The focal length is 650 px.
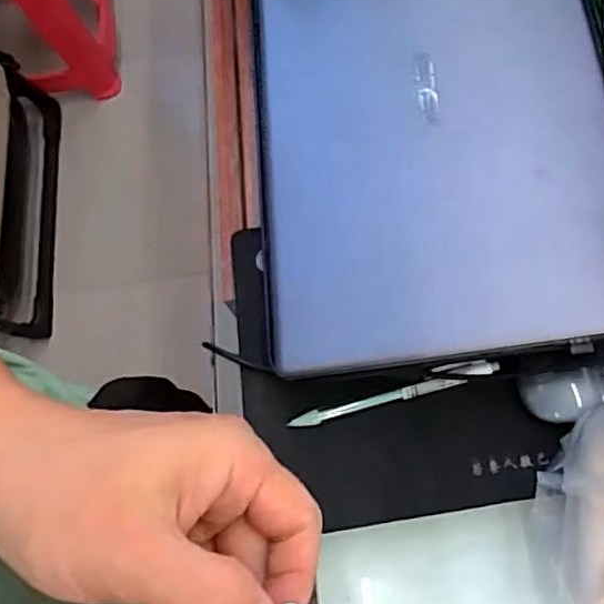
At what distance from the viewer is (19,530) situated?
212mm

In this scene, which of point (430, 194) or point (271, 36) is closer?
point (430, 194)

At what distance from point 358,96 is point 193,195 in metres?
1.20

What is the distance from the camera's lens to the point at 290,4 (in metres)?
0.48

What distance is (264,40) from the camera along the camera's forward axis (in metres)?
0.47

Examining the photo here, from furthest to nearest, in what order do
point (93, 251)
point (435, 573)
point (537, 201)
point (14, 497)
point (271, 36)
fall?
point (93, 251)
point (271, 36)
point (435, 573)
point (537, 201)
point (14, 497)

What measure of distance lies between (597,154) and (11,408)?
33.8 cm

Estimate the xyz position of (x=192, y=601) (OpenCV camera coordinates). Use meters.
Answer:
(-0.032, 0.090, 0.207)

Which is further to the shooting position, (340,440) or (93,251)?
(93,251)

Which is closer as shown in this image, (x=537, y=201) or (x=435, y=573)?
(x=537, y=201)

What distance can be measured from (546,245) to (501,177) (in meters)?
0.05

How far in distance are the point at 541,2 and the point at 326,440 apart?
326mm

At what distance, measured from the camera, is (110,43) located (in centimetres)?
149.4

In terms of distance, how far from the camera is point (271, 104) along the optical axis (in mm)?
450

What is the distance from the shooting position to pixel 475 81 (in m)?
0.42

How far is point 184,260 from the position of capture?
5.151 ft

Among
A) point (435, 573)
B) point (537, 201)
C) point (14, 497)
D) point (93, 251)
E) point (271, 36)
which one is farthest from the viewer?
point (93, 251)

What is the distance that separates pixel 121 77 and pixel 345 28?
1.29 metres

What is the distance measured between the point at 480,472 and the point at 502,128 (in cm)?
21.8

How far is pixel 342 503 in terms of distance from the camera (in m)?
0.41

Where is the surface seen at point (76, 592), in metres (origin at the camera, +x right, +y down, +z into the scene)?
(-0.067, 0.088, 0.214)

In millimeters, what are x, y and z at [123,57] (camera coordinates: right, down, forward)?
(-438, -612, 1645)

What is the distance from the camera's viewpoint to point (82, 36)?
56.29 inches
